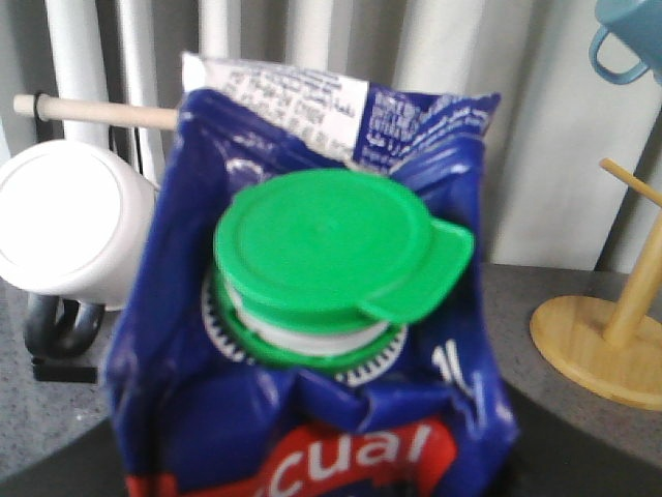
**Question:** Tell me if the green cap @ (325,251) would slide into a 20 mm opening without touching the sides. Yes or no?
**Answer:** No

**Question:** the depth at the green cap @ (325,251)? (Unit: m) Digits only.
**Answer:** 0.066

